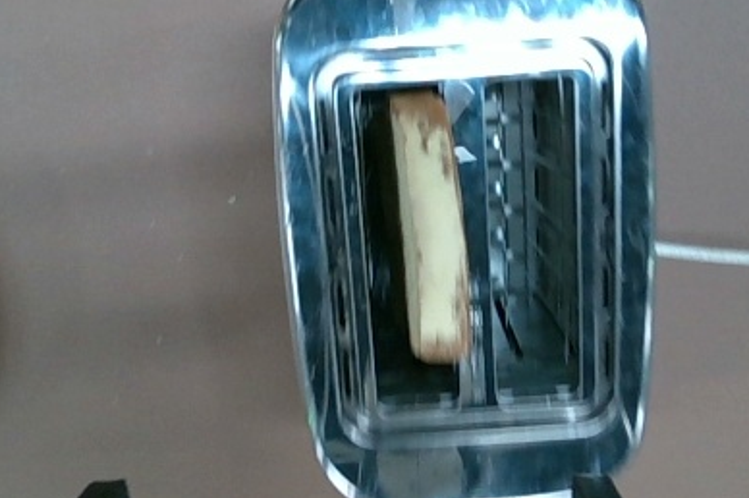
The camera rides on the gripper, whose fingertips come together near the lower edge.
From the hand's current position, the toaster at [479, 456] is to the right.
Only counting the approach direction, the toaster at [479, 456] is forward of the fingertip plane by 15.5 cm.
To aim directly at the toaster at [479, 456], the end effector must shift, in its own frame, down.
